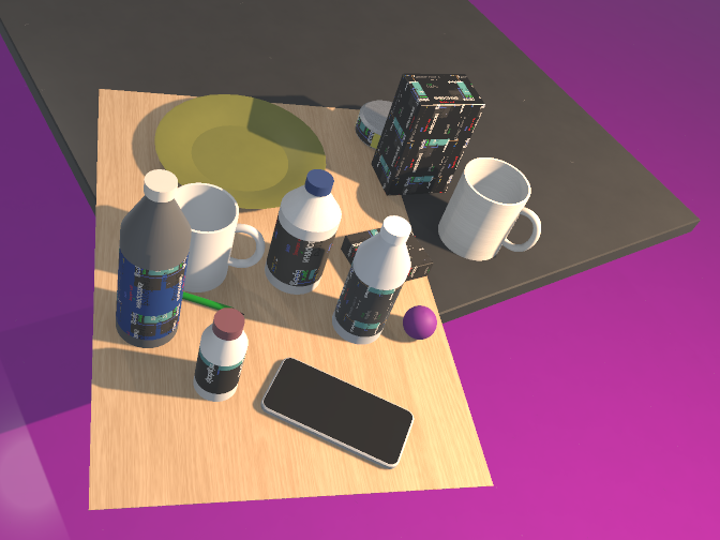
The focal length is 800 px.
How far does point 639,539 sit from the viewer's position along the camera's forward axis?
5.637 feet

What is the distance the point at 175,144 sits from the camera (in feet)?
3.458

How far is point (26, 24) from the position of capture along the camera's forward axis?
116.2 cm

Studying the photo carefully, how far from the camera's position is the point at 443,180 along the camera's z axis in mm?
1126

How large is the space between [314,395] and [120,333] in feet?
0.715

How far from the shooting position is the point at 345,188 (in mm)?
1101

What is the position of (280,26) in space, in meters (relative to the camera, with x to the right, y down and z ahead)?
(-0.133, -0.406, 1.328)

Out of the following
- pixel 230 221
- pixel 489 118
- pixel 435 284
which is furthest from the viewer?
pixel 489 118

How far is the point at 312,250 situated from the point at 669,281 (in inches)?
66.72

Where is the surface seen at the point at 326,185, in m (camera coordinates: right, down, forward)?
(-0.036, -0.090, 0.856)

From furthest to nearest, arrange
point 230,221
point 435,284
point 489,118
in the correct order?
point 489,118 → point 435,284 → point 230,221

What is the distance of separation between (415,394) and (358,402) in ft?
0.241

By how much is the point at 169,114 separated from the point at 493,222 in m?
0.457

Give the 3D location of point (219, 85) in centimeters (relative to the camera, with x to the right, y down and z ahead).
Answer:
(-20.9, -27.5, 118.2)

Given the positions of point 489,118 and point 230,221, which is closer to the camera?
point 230,221

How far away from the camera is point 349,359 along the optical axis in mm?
909

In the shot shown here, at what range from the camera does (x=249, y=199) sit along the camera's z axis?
1019 mm

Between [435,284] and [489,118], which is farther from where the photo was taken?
[489,118]

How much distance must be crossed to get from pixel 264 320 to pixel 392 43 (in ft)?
2.194

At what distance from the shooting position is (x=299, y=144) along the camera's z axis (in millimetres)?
1119

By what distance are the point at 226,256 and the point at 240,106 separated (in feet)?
1.060

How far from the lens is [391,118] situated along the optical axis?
1.076m
